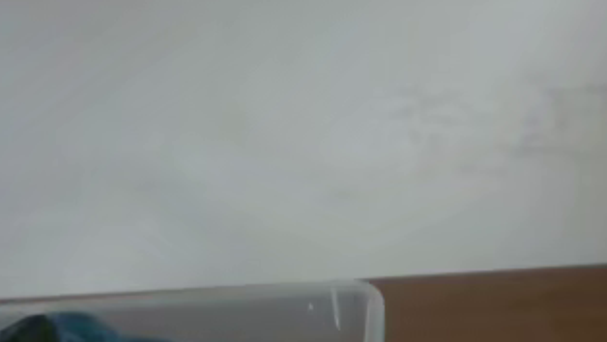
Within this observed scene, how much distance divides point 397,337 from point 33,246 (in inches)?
16.92

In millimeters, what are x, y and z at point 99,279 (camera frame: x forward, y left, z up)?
(750, 229, -121)

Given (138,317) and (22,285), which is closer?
(138,317)

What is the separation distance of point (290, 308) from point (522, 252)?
0.337 meters

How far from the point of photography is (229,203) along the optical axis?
2.270ft

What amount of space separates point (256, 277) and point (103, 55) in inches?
11.35

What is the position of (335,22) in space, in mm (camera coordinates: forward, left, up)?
(607, -32, 146)

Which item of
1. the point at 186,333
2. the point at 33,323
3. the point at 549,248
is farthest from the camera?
the point at 549,248

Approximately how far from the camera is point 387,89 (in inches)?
24.38

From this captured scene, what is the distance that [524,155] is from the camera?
61.7 cm

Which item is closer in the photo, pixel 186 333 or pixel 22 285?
pixel 186 333

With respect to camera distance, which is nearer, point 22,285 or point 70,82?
point 70,82

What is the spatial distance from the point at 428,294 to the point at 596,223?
18.9cm

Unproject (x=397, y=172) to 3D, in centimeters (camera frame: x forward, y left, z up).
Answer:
(64.7, -9.8, -0.2)

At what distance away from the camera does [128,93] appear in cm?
66.9

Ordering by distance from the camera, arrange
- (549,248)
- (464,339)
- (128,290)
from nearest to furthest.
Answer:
(464,339)
(549,248)
(128,290)

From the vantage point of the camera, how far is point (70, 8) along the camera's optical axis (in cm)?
65.0

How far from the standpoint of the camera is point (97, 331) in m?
0.397

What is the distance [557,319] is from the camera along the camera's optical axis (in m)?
0.566

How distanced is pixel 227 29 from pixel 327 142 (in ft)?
0.498

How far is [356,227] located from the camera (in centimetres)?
67.5

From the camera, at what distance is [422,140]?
630mm

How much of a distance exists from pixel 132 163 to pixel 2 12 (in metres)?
0.202
